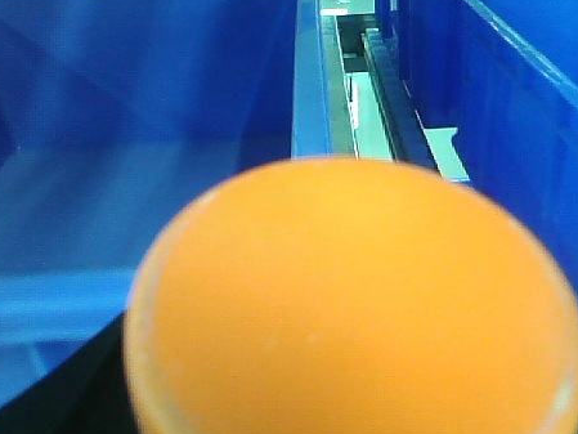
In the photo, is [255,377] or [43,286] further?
[43,286]

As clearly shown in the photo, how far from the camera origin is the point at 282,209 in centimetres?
8.8

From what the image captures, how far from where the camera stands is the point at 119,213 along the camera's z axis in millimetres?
571

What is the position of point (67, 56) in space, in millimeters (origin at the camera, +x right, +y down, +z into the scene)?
(-215, -158, 625)

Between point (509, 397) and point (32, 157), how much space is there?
0.665 m

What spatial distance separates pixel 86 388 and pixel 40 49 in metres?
0.600

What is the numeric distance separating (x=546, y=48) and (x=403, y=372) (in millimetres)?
607

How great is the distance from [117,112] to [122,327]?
1.929ft

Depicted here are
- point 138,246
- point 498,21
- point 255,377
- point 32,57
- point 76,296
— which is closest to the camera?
point 255,377

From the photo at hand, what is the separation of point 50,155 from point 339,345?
2.134ft

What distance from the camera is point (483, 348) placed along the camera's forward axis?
0.073 meters

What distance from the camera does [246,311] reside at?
0.077 metres

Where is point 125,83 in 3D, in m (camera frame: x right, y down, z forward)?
(-0.164, -0.135, 0.643)

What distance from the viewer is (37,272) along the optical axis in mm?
509

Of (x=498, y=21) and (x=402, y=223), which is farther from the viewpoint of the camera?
(x=498, y=21)

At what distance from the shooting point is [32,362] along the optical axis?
23.2 cm

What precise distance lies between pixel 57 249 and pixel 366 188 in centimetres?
48.6

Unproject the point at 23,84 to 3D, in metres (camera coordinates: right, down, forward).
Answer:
(-0.261, -0.132, 0.638)

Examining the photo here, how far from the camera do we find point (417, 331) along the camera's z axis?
74 millimetres

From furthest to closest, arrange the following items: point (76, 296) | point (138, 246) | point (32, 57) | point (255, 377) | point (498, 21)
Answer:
point (32, 57)
point (138, 246)
point (498, 21)
point (76, 296)
point (255, 377)

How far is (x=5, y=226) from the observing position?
1.860 feet

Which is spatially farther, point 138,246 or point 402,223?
point 138,246

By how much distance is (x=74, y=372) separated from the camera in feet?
0.307
